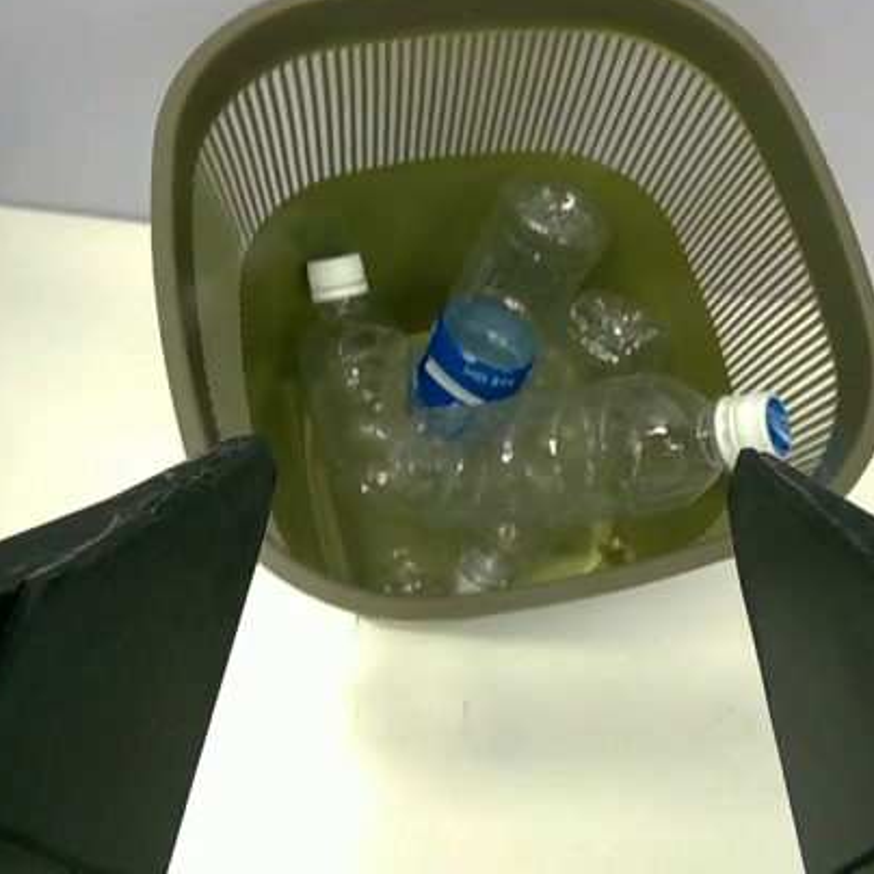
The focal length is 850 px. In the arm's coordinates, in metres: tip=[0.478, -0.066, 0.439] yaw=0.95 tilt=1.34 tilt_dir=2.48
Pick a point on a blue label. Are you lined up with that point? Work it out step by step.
Blue label: at (453, 377)
Spot straight below the gripper: (438, 590)
Error right in the picture ≈ 0.014 m
Error up in the picture ≈ 0.150 m
Picture right, in the arm's axes = (cos(yaw), sin(yaw)) = (cos(0.95), sin(0.95)) = (0.582, 0.813)
Picture up, in the arm's axes = (-sin(yaw), cos(yaw)) = (-0.813, 0.582)
Move = error right · picture right + error up · picture up = 0.014 · (0.582, 0.813) + 0.150 · (-0.813, 0.582) = (-0.114, 0.099) m
New position = tip + move = (0.478, -0.066) + (-0.114, 0.099) = (0.364, 0.033) m
Length of the move = √((-0.114)² + 0.099²) = 0.151 m
Lined up (within 0.02 m)? 0.151 ≥ 0.02, so no
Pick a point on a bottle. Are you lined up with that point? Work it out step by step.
Bottle: at (544, 241)
Spot straight below the gripper: (438, 590)
Error right in the picture ≈ 0.050 m
Error up in the picture ≈ 0.193 m
Picture right, in the arm's axes = (cos(yaw), sin(yaw)) = (cos(0.95), sin(0.95)) = (0.582, 0.813)
Picture up, in the arm's axes = (-sin(yaw), cos(yaw)) = (-0.813, 0.582)
Move = error right · picture right + error up · picture up = 0.050 · (0.582, 0.813) + 0.193 · (-0.813, 0.582) = (-0.128, 0.153) m
New position = tip + move = (0.478, -0.066) + (-0.128, 0.153) = (0.350, 0.087) m
Length of the move = √((-0.128)² + 0.153²) = 0.199 m
Lined up (within 0.02 m)? 0.199 ≥ 0.02, so no
